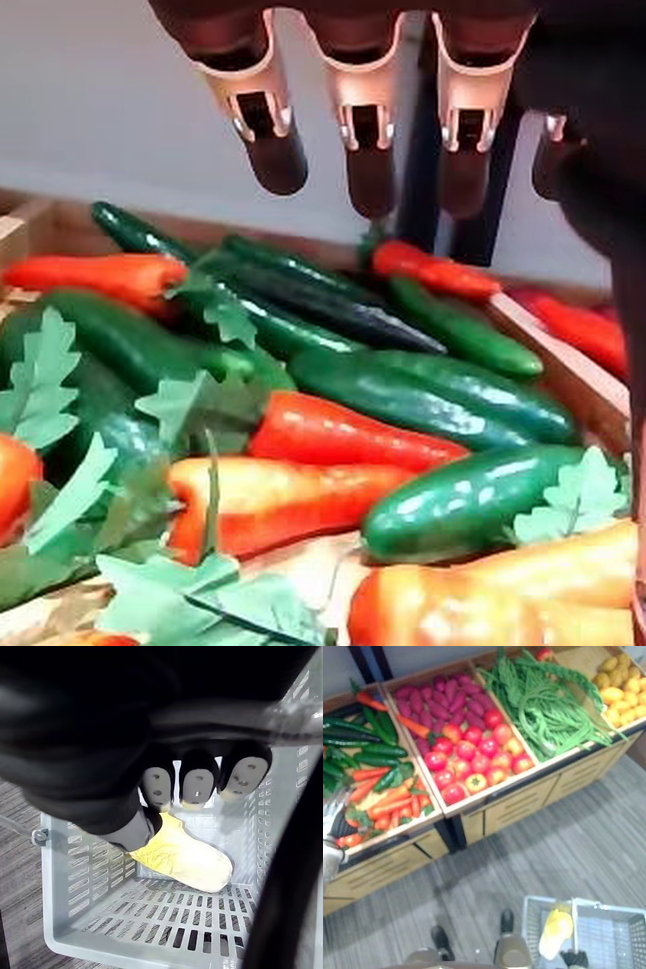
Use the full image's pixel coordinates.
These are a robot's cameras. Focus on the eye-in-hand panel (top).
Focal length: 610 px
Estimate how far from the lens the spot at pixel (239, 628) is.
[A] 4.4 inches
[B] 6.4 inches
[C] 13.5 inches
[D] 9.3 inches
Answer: B
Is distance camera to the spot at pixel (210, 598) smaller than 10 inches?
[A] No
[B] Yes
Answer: B
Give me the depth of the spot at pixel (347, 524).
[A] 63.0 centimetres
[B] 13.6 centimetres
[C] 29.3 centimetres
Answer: C
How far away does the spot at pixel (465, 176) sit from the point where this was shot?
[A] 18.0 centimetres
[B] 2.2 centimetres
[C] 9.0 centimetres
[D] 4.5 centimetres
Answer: A
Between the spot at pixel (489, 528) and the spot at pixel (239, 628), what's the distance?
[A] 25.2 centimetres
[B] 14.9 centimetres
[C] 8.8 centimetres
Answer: B
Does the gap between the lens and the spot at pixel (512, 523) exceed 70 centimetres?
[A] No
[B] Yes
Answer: A
